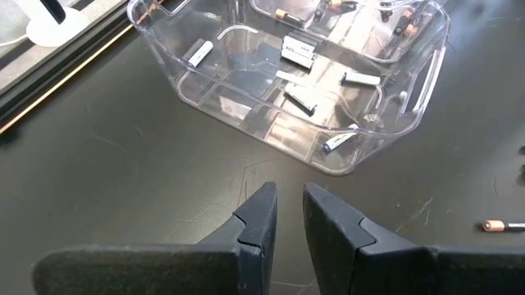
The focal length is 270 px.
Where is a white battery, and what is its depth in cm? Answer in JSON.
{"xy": [354, 77], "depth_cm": 31.9}
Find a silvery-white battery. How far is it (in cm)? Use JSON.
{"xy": [332, 143], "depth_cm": 28.1}
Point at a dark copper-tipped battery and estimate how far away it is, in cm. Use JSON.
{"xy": [493, 225], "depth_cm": 24.6}
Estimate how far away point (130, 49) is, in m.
0.337
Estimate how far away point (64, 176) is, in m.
0.263
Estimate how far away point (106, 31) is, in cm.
33.3
